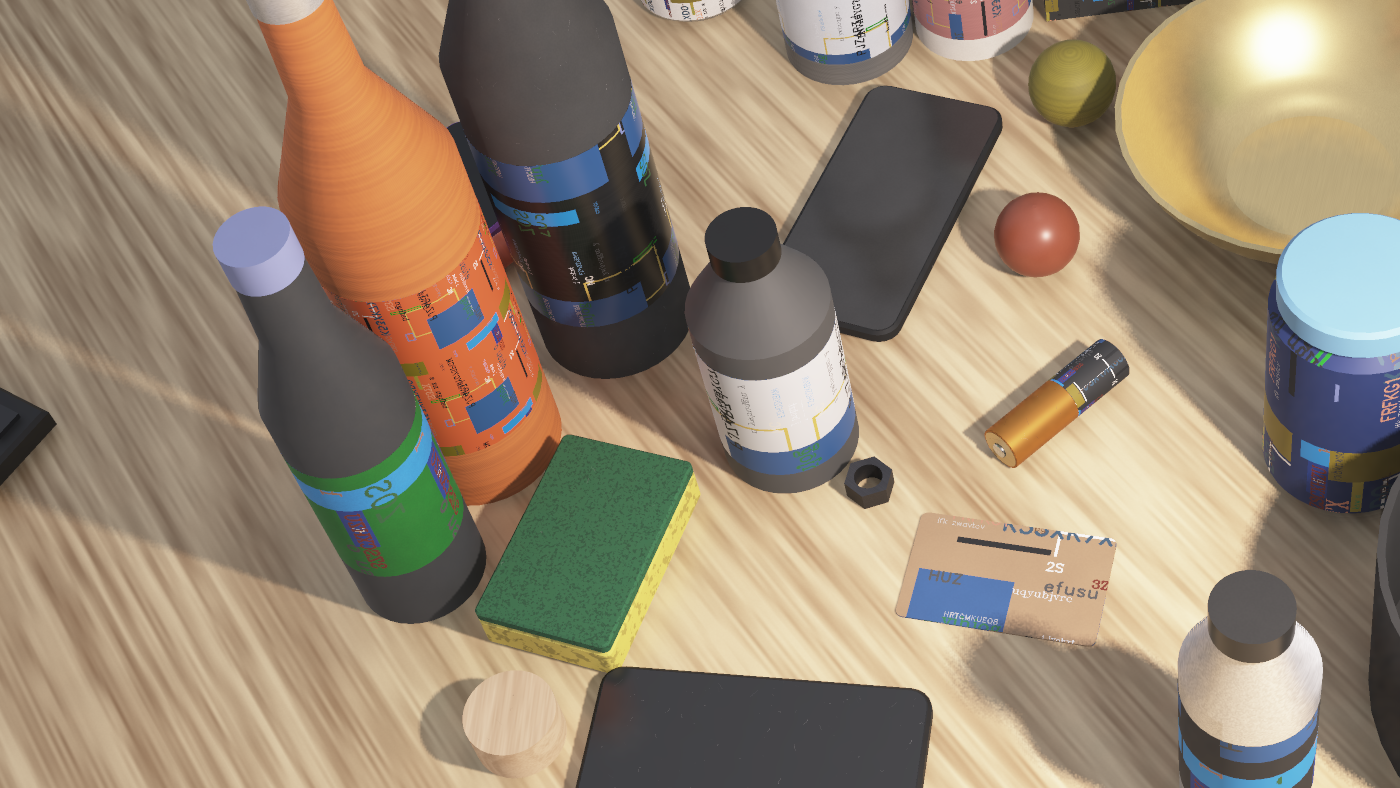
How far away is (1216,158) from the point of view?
1054 millimetres

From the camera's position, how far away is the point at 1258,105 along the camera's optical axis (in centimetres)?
106.8

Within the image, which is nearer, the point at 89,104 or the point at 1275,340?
the point at 1275,340

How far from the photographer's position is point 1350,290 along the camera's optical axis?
33.35 inches

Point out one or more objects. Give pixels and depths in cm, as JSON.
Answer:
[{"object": "battery", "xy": [1057, 403], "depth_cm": 96.7}, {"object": "bottle", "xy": [351, 430], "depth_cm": 87.2}]

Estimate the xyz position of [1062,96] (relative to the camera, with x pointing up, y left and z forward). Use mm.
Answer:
(144, -175, 1060)

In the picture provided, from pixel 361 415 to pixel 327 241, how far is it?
0.071 m

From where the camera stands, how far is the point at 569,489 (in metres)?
0.979

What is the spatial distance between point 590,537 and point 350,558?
0.104 meters

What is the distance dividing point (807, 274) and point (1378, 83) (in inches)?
12.92

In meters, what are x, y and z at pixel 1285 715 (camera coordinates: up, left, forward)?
(-0.114, -0.207, 0.774)

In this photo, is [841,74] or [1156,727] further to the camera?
[841,74]

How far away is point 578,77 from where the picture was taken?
90.1 centimetres

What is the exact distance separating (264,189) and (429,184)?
321mm

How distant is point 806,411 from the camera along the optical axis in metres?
0.944

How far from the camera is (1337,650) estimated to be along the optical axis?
89.2 centimetres

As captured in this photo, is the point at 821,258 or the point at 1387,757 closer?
the point at 1387,757

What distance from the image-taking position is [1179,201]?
102.2cm
